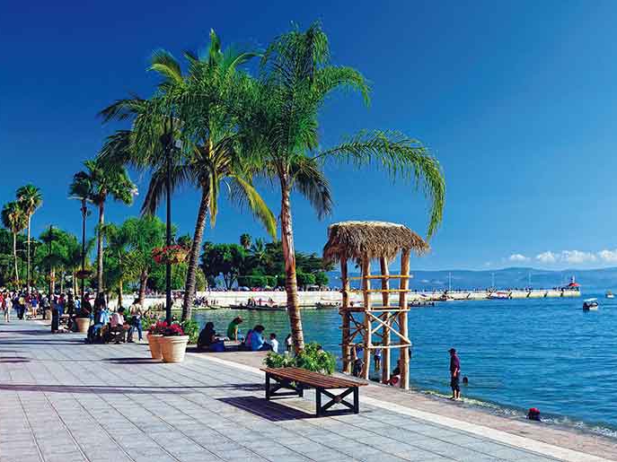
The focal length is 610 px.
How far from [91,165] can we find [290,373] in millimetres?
28376

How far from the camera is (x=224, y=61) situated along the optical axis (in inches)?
781

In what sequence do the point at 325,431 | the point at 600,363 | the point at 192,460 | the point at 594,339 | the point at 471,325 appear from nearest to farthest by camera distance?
1. the point at 192,460
2. the point at 325,431
3. the point at 600,363
4. the point at 594,339
5. the point at 471,325

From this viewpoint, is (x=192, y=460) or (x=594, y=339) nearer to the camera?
(x=192, y=460)

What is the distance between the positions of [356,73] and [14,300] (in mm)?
43794

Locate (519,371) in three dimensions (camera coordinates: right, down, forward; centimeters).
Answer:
(1102, 736, 3179)

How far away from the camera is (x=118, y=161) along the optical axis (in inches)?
839

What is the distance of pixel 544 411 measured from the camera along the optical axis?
20.9 metres

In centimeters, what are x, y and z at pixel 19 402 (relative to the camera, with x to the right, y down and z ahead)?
(-484, 287, 1018)

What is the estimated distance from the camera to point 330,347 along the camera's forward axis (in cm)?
4010

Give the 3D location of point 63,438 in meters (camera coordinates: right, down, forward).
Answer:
(-3.10, 2.62, 7.70)

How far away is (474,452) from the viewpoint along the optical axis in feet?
23.1

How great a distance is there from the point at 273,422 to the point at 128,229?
47.3 meters

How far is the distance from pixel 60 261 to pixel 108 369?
1711 inches

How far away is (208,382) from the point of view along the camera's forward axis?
12.5 meters

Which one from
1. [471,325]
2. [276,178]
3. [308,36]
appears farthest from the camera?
[471,325]

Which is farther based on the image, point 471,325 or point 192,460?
point 471,325

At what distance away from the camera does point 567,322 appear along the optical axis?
3104 inches

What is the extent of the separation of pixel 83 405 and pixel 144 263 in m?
46.6

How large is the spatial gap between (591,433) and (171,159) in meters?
15.2

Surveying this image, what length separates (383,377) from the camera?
20.2 m

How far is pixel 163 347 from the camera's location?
15.7 metres

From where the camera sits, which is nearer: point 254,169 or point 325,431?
point 325,431
